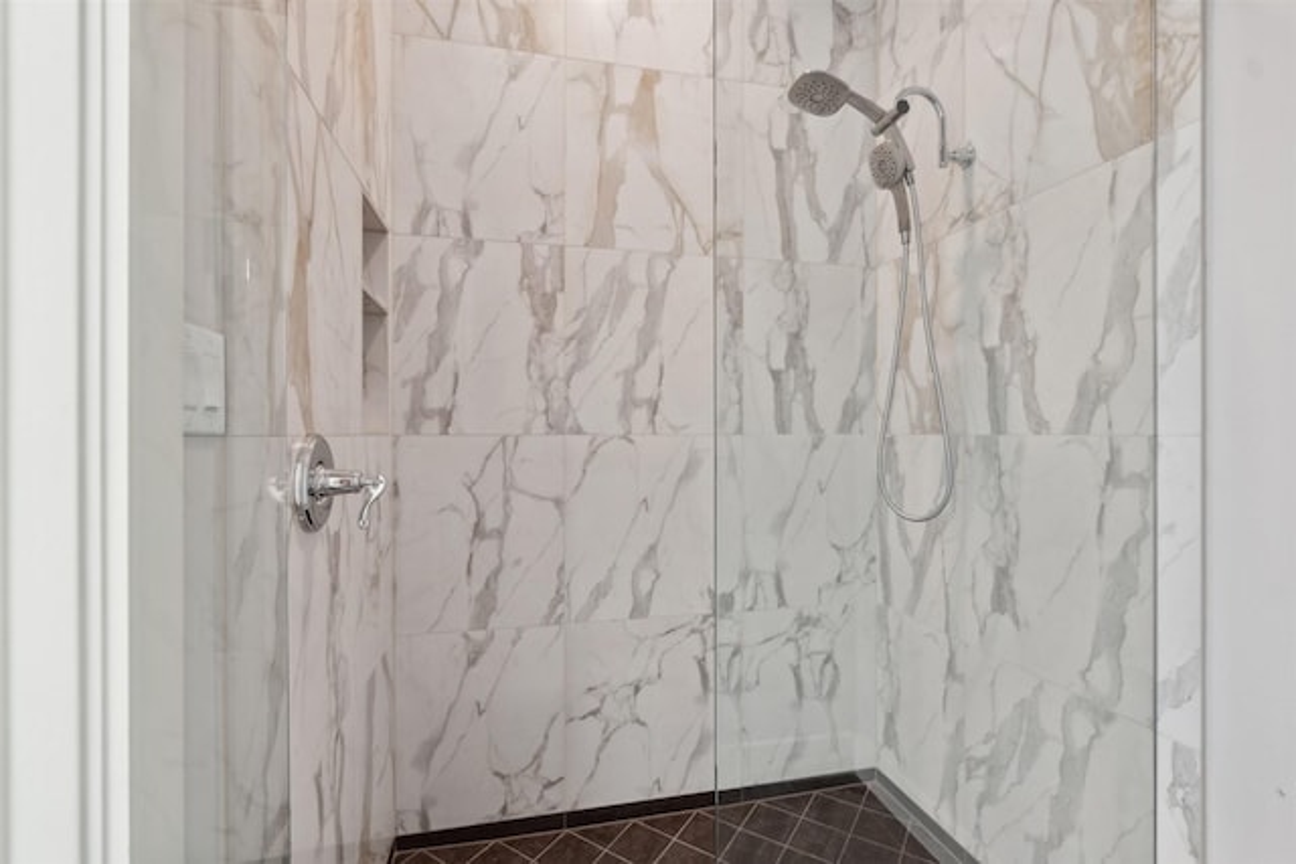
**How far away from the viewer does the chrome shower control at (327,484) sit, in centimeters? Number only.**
110.8

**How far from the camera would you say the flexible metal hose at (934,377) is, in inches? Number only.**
56.1

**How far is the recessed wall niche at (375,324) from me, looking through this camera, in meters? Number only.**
1.884

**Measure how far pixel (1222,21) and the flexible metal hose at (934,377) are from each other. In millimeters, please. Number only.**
652

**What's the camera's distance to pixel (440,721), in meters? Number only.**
1.949

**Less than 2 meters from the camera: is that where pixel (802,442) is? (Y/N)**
Y

